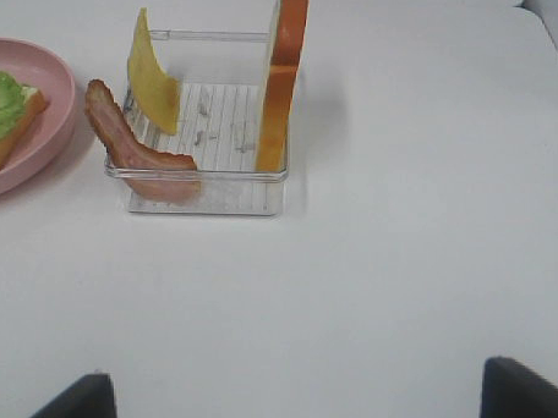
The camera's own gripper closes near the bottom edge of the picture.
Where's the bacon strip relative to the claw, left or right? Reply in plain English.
For alignment with the bacon strip, the direction of travel is left.
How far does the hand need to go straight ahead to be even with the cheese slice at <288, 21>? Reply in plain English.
The approach depth from the fingertips to the cheese slice at <288, 21> is about 0.347 metres.
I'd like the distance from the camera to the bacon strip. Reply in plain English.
As far as I can tell, the bacon strip is 0.452 metres from the camera.
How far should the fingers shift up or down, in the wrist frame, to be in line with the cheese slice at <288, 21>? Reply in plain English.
In the gripper's frame, the cheese slice at <288, 21> sits relative to its pointing line, up or down, at 0.068 metres up.
